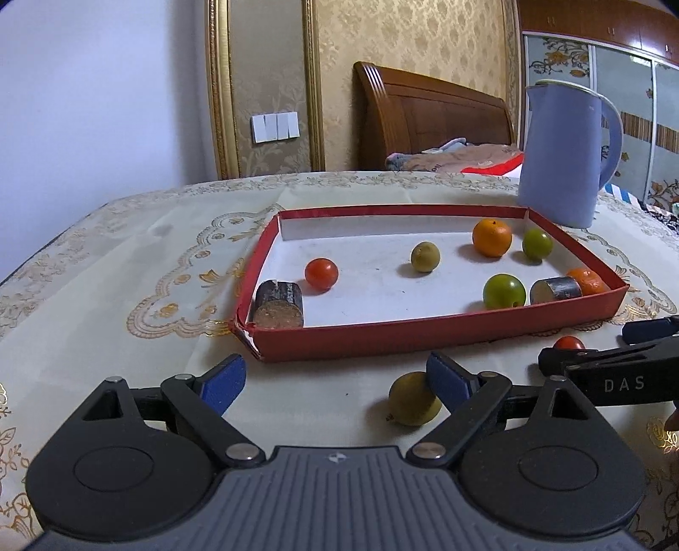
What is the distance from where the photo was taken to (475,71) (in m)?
1.742

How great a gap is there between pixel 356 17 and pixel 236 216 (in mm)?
1175

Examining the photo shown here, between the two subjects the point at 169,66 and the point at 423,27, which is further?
the point at 423,27

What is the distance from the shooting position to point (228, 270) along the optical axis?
30.1cm

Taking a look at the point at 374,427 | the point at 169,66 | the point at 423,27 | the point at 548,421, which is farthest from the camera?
the point at 423,27

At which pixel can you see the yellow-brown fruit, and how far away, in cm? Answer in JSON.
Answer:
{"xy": [414, 401], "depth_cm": 14.0}

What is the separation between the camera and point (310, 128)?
102.1cm

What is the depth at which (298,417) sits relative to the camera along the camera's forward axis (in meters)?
0.160

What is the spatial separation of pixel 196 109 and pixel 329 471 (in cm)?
103.1

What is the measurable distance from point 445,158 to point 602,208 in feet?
2.552

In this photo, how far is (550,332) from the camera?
0.667 ft

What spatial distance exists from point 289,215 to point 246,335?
187 mm

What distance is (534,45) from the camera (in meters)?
2.263

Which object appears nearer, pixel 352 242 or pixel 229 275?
pixel 229 275

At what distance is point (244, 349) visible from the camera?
0.666 feet

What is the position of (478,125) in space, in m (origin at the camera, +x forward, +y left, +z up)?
(1.732, -0.918, 1.019)

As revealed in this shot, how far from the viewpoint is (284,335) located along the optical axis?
17.6 centimetres

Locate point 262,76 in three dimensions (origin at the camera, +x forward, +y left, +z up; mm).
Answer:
(818, 231, 640)
